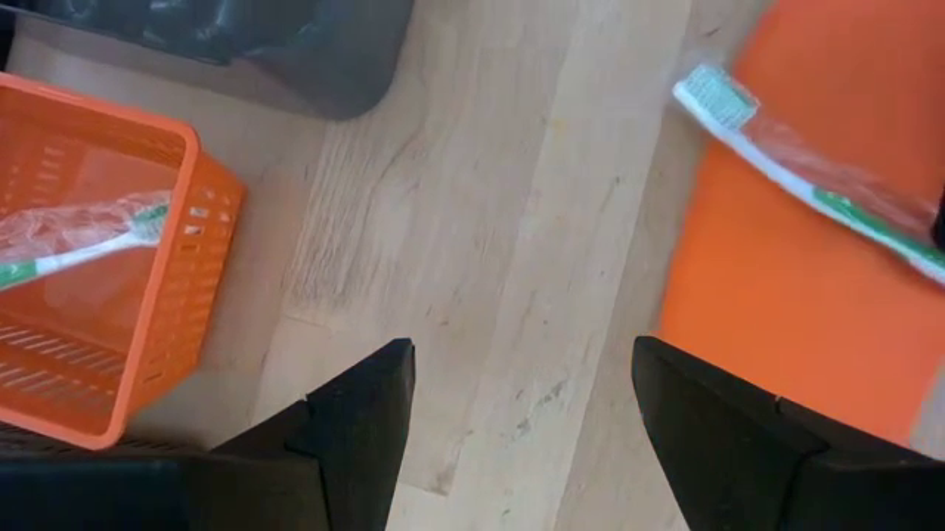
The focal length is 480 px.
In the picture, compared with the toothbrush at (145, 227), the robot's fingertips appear lower.
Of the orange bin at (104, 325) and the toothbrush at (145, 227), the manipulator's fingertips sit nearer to the toothbrush.
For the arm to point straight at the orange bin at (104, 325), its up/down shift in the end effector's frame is 4.1 cm down.
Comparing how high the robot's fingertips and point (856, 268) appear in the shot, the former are lower.
